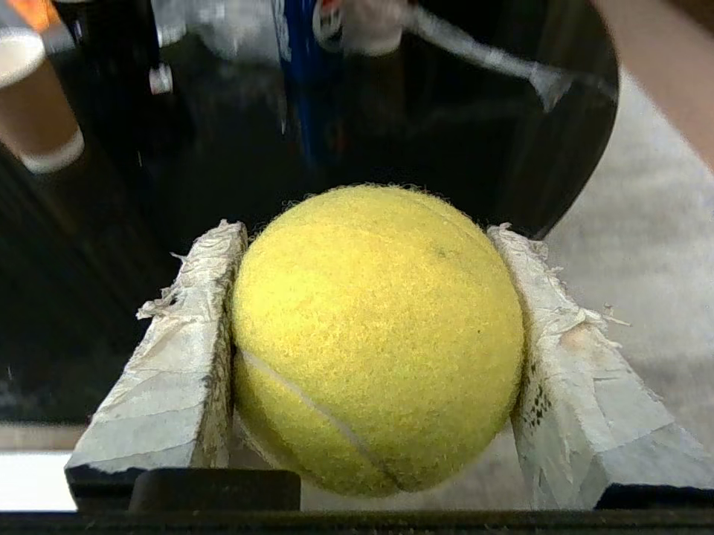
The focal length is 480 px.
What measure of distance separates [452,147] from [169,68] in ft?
1.037

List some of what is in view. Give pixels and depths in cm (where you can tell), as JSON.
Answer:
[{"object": "yellow-green tennis ball", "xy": [377, 337]}, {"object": "black round table", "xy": [33, 311], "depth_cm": 33.2}]

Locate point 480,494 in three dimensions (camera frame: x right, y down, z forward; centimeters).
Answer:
(16.5, 30.5, 64.9)

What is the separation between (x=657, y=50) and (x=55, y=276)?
1446 millimetres

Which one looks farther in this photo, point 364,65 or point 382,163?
point 364,65

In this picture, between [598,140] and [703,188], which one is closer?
[598,140]

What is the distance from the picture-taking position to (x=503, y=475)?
0.662 metres

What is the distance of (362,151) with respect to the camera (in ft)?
1.386

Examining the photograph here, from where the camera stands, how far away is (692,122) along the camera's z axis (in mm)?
1090

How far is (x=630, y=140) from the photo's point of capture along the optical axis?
1.047 m

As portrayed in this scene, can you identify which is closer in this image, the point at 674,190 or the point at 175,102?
the point at 175,102

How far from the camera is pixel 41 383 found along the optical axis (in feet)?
0.978

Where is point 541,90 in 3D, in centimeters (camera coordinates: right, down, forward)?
(17.1, -16.6, 45.9)

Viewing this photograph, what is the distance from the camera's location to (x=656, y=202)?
0.946 metres

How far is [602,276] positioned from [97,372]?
809 millimetres

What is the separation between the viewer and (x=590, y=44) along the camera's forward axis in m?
0.504

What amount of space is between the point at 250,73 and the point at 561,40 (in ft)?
1.074

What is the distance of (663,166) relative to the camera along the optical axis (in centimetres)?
100.1
